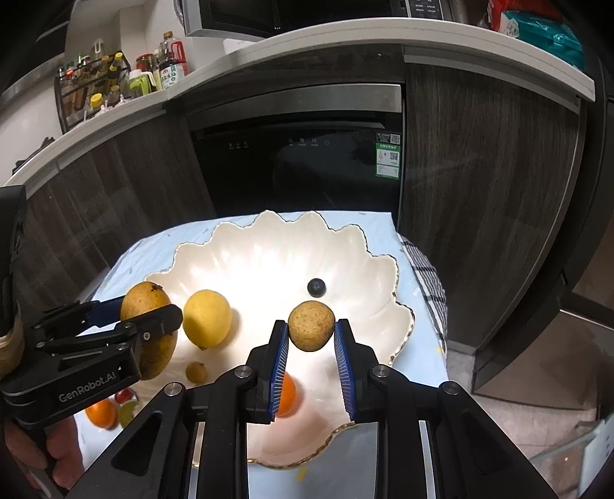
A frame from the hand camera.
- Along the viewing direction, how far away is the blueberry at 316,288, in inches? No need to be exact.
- About 10 inches from the camera.
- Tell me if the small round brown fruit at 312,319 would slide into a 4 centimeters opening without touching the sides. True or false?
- true
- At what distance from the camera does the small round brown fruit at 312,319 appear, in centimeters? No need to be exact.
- Depth: 11 centimeters.
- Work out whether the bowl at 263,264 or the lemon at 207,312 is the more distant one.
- Probably the bowl.
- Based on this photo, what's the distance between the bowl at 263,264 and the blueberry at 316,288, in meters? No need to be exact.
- It comes to 0.08 meters.
